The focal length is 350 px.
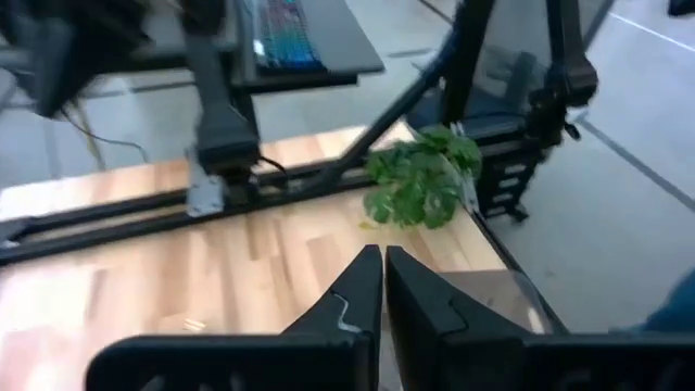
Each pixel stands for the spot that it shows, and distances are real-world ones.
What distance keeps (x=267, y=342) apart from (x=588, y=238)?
75.94 inches

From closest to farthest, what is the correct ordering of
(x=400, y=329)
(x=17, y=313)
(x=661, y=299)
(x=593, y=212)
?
(x=400, y=329) < (x=17, y=313) < (x=661, y=299) < (x=593, y=212)

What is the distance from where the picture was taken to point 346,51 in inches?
33.29

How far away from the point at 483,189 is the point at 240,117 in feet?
1.609

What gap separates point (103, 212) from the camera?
560 millimetres

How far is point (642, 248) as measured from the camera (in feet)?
5.160

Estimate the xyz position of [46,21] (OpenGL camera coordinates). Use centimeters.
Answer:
(-18.2, 10.6, -20.8)

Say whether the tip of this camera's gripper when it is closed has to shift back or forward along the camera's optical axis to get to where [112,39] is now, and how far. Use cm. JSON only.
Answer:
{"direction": "forward", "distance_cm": 11.4}

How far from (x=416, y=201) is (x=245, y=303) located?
0.911ft

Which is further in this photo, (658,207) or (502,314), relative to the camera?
(658,207)

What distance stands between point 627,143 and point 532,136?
1893 mm

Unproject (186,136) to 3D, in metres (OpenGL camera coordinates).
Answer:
(-0.982, 0.374, -2.092)

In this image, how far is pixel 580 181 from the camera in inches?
73.16

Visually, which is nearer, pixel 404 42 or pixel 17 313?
pixel 17 313

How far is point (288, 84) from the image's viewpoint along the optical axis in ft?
2.556

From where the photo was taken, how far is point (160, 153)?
1.989m

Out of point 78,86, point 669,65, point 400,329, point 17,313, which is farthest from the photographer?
point 669,65

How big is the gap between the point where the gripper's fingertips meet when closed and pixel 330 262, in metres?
0.424

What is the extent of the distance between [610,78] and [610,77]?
2.0 cm

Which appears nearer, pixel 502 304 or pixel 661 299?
pixel 502 304

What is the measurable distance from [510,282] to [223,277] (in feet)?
1.307

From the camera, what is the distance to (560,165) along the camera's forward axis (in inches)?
76.55

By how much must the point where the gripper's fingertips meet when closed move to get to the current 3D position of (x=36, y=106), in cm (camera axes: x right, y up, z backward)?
(-20.3, 7.5, -10.4)

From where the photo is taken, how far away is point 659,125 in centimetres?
220.5

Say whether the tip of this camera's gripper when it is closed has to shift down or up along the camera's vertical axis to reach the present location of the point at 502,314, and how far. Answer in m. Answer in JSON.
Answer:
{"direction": "down", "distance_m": 0.135}

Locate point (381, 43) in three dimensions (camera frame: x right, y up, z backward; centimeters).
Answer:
(25.8, 128.9, -291.9)

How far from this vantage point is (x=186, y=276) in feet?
1.652
